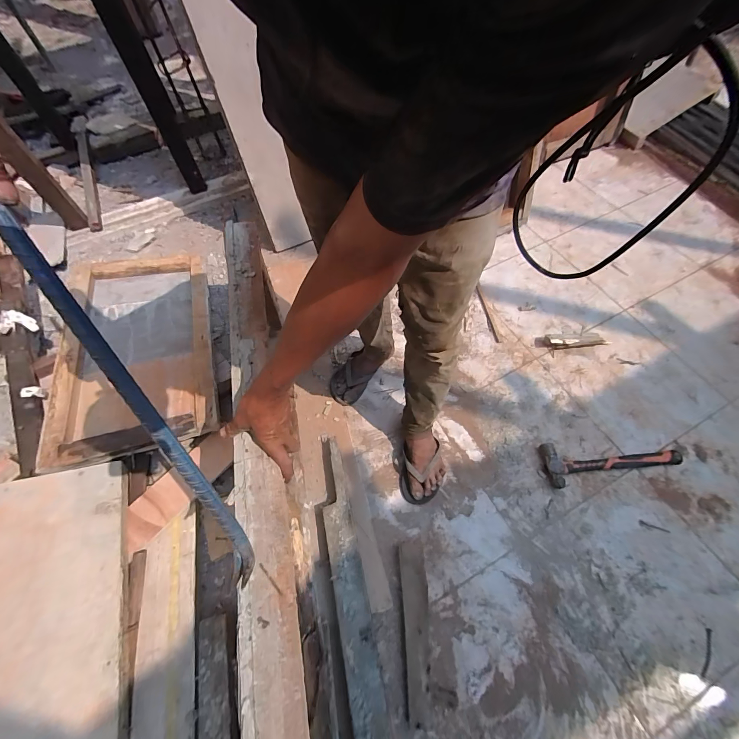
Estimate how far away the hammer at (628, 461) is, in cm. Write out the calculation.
Opposite edges: (538, 455), (682, 461)
True span across the line of sight ≈ 39.8 cm
Apparent span = √((682 − 538)² + (461 − 455)²) = 144 px
Focal length ≈ 340 px
Distance from the camera = focal length × true span ÷ apparent span = 340 × 39.8 ÷ 144 = 94.0 cm
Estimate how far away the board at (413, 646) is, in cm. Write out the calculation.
Opposite edges: (411, 539), (421, 727)
True span across the line of sight ≈ 42.7 cm
Apparent span = √((421 − 411)² + (727 − 539)²) = 188 px
Distance from the camera = focal length × true span ÷ apparent span = 340 × 42.7 ÷ 188 = 77.2 cm
